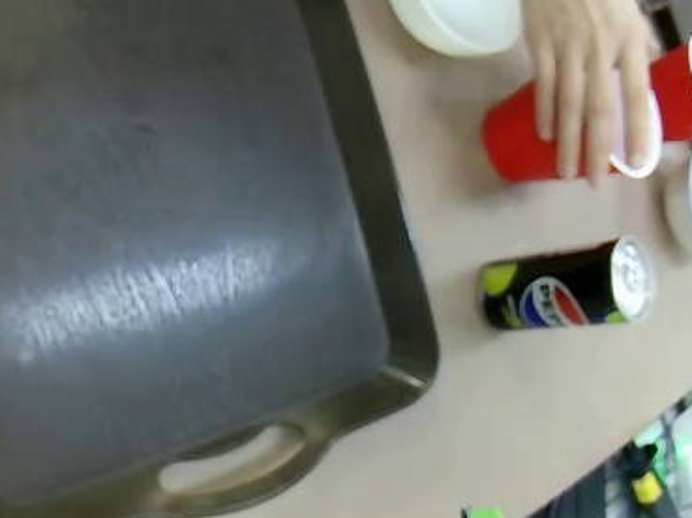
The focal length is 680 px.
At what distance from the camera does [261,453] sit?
376mm

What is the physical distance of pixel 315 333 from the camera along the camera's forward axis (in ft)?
1.324

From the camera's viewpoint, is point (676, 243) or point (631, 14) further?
point (676, 243)

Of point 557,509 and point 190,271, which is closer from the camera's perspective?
point 190,271

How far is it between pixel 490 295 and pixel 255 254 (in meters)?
0.178

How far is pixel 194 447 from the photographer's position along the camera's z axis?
0.353 metres

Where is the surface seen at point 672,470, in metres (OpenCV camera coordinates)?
(0.483, 0.294, 0.883)

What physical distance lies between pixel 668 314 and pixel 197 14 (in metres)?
0.524

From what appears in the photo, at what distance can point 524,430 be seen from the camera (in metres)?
0.496

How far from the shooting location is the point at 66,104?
0.334m

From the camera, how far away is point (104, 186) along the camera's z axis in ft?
1.119

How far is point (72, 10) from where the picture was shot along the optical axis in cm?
34.0

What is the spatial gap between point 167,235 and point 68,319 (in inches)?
2.81

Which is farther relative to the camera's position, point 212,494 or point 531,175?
point 531,175

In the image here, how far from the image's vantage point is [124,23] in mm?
358

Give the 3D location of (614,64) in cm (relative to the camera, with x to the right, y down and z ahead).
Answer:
(17.4, -12.2, 40.2)

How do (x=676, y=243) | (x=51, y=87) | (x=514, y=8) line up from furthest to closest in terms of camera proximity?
(x=676, y=243), (x=514, y=8), (x=51, y=87)

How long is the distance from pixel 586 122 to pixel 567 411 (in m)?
0.236

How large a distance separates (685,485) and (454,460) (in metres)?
0.635

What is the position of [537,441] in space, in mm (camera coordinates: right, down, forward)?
(151, 139, 503)

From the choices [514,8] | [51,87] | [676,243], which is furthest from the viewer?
[676,243]

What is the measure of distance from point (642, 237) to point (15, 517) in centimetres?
57.7

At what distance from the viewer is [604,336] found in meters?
0.567
